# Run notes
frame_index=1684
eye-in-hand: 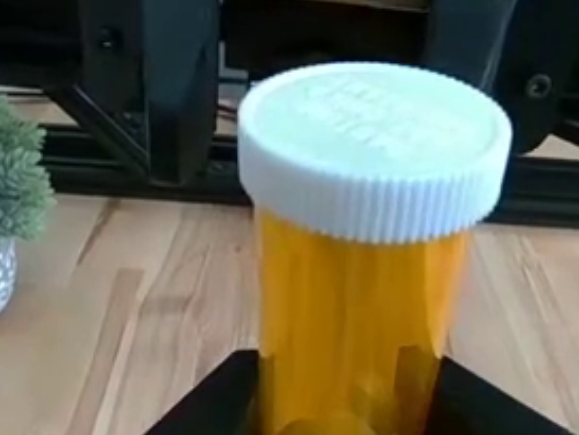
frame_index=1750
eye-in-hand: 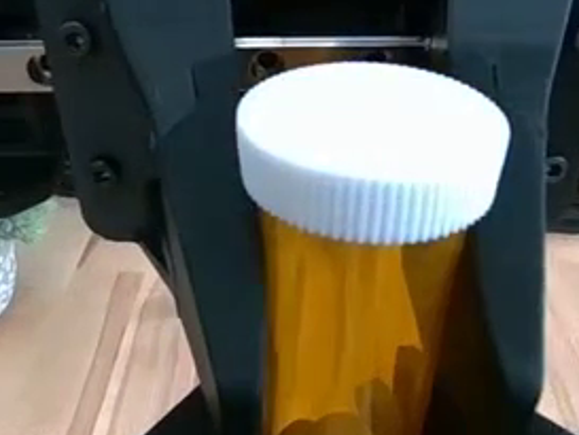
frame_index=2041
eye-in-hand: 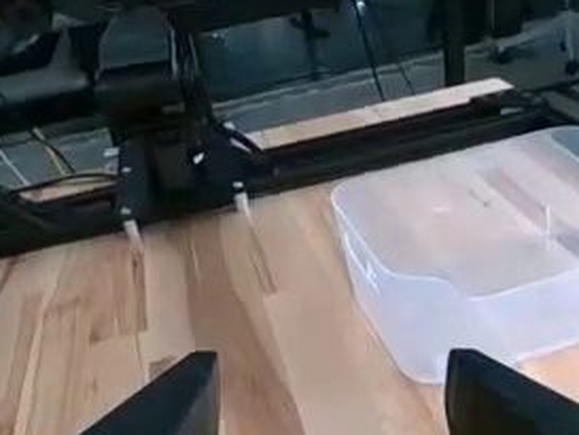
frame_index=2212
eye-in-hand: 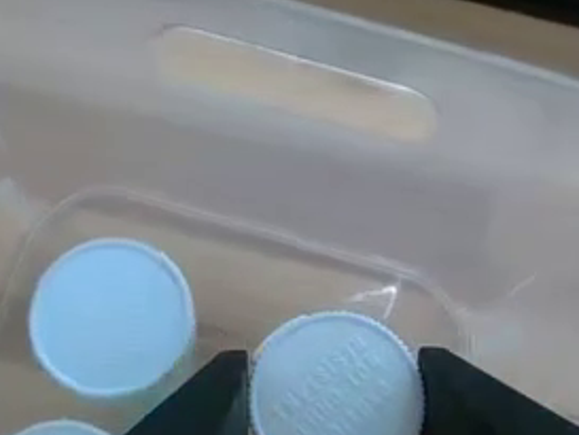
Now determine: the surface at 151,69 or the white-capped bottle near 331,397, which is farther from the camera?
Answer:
The surface at 151,69 is deeper.
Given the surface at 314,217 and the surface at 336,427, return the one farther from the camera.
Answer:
The more distant is the surface at 314,217.
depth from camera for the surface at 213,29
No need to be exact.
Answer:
It's roughly 21 centimeters from the lens.
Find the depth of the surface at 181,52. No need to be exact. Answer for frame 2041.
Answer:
Its depth is about 64 centimeters.
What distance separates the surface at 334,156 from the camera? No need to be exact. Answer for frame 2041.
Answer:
Its depth is about 68 centimeters.
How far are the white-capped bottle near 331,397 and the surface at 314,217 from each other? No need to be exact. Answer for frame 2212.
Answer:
About 10 centimeters, straight-line.
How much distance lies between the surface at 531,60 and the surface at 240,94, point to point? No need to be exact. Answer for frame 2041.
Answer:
roughly 150 centimeters
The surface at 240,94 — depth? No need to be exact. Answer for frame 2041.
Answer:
It's roughly 359 centimeters from the lens.
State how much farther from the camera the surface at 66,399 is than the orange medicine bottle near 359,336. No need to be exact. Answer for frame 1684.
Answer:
Just about 26 centimeters.
